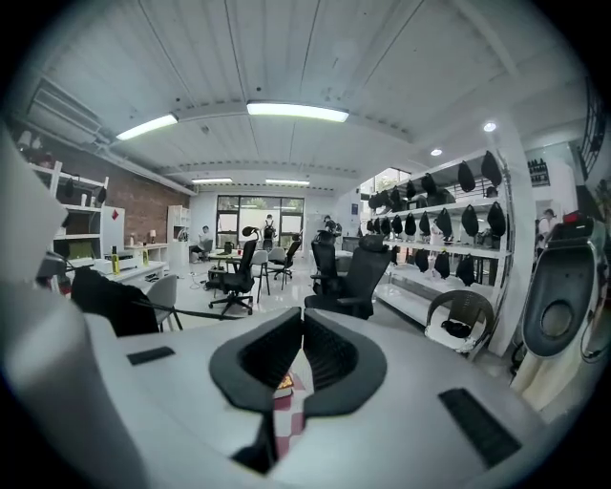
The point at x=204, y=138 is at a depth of 2.1 m.
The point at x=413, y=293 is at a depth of 1.9 m.
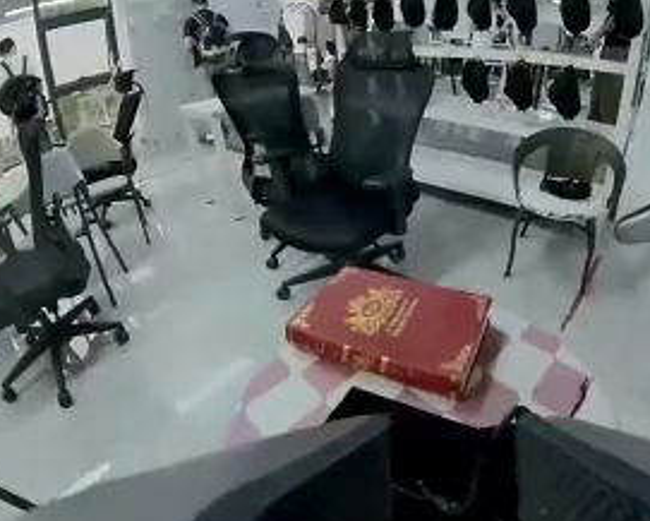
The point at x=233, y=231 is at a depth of 2.5 m.
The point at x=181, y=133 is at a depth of 4.6 m.
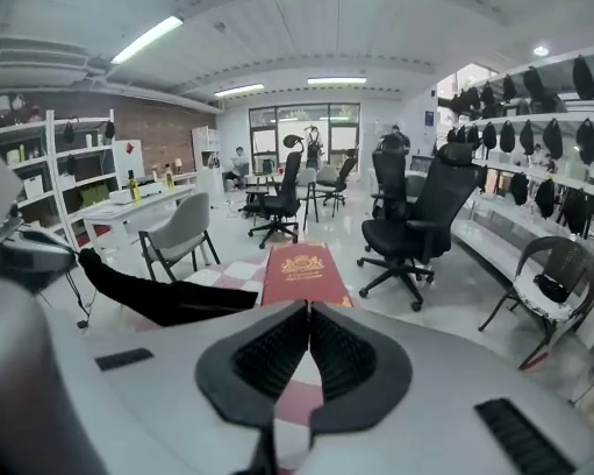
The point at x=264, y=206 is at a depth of 1.8 m.
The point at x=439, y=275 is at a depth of 1.3 m.
